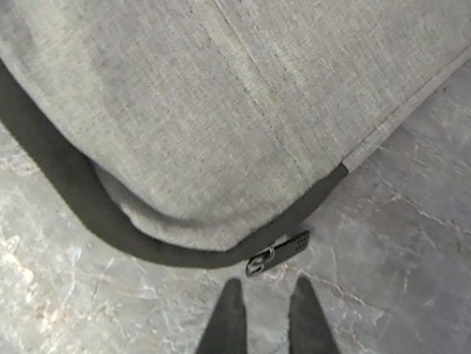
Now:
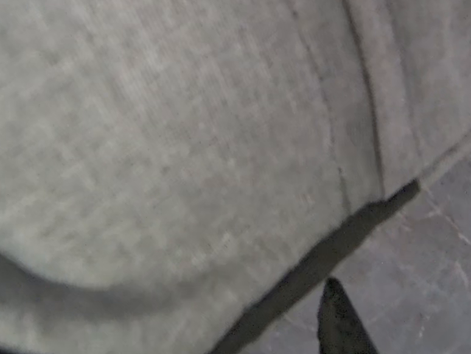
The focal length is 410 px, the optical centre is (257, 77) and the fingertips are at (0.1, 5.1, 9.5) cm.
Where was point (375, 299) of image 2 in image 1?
[364, 260]
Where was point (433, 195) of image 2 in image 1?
[392, 186]
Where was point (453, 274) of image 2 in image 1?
[421, 240]
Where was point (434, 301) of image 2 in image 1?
[411, 260]
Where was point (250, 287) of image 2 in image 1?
[254, 220]
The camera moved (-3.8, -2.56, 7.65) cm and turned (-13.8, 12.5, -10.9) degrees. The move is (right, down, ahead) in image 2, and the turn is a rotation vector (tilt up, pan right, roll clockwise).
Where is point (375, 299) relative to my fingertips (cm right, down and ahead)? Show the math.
Same point in image 1: (364, 260)
Lens distortion: small
Without the rotation = (364, 260) rotated by (13.8, -12.5, 10.9) degrees = (244, 155)
Disparity in y = 155 - 299 = -144 px
Pixels from centre = 155 - 77 = 78 px
Depth = (focal length * move down - pixels from centre * move ahead) / disparity = (410 * (-2.56) - 78 * 7.65) / (-144) = (-1049.6 - 596.7) / (-144) = -1646.3 / (-144) = 11.4 cm
Right of the camera ~ 3.3 cm
Down from the camera ~ 5.7 cm
From the fingertips = (right, down, depth) - fingertips = (3.3, 5.7, 11.4) - (0.1, 5.1, 9.5) = (3.2, 0.6, 1.9) cm
Would closing now pinch that exact spot? maybe
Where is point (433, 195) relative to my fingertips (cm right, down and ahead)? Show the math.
Same point in image 1: (392, 186)
Lens distortion: small
Without the rotation = (392, 186) rotated by (13.8, -12.5, 10.9) degrees = (283, 96)
Disparity in x = 283 - 433 = -150 px
Pixels from centre = 283 - 257 = 26 px
Depth = (focal length * move right - pixels from centre * move ahead) / disparity = (410 * (-3.8) - 26 * 7.65) / (-150) = (-1558 - 198.9) / (-150) = -1756.9 / (-150) = 11.7 cm
Right of the camera ~ 5.0 cm
Down from the camera ~ 3.1 cm
From the fingertips = (right, down, depth) - fingertips = (5.0, 3.1, 11.7) - (0.1, 5.1, 9.5) = (4.9, -2.0, 2.2) cm
Would closing now pinch that exact spot? no
